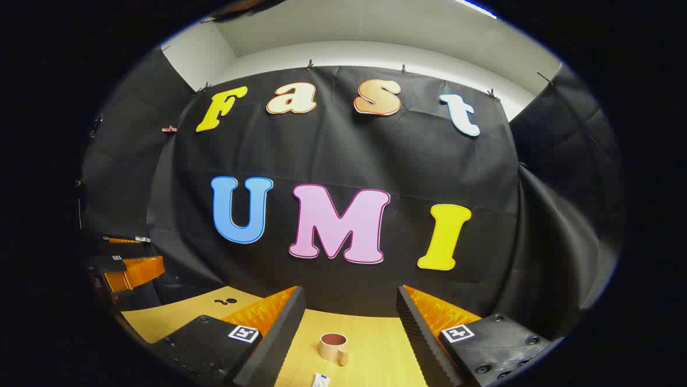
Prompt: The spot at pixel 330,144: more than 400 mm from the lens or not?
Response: yes

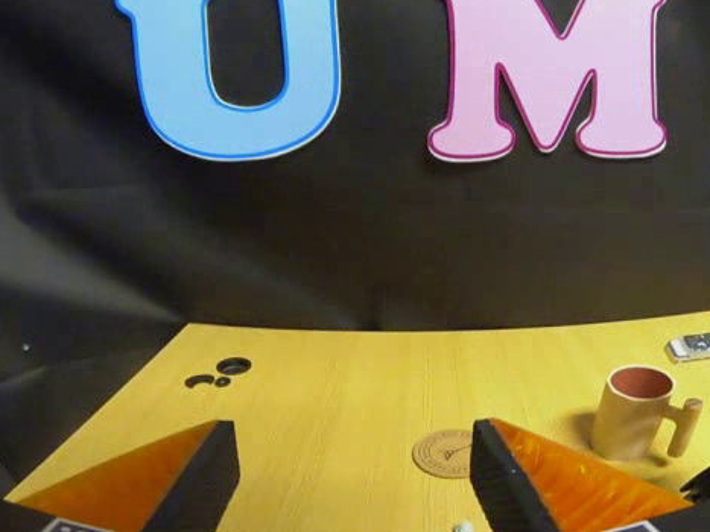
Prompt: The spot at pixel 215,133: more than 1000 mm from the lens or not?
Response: no

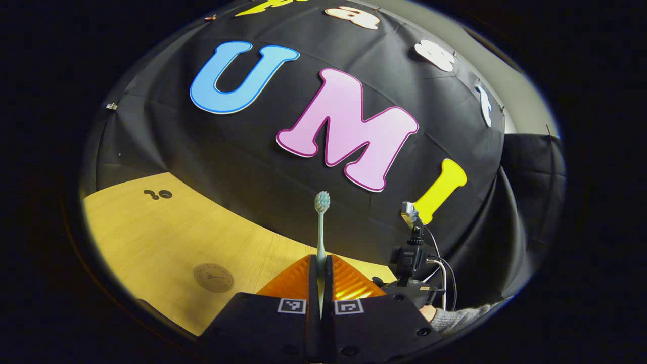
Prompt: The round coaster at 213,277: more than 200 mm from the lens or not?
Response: yes

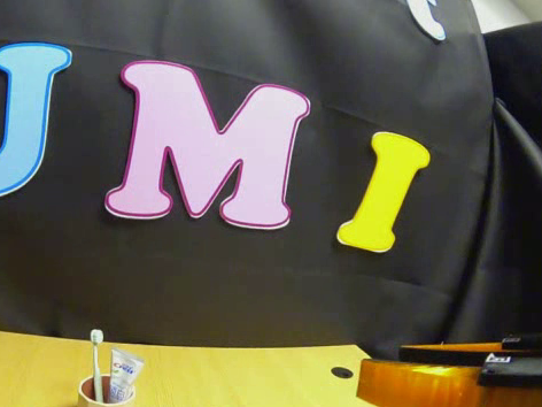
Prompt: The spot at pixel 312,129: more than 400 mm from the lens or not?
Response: yes

